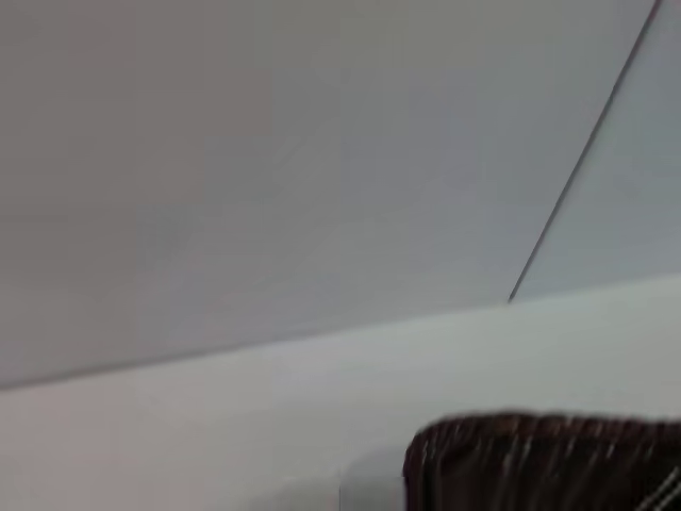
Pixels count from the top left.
Please report the distance between the lens and the spot at pixel (490, 44). -> About 0.358 m from the camera.
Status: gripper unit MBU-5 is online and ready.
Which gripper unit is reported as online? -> MBU-5
How much farther into the scene does the point located at (214, 427) lie than the spot at pixel (472, 442)? -> 0.112 m, approximately.
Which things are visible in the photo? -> Pale panels with a thin dark seam, a plain white surface, and part of a dark brown, ribbed-edged item with light stitch-like lines are visible.
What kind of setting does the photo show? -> The photo shows a plain setting of smooth, pale surfaces.
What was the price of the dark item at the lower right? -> The photo cannot show that.
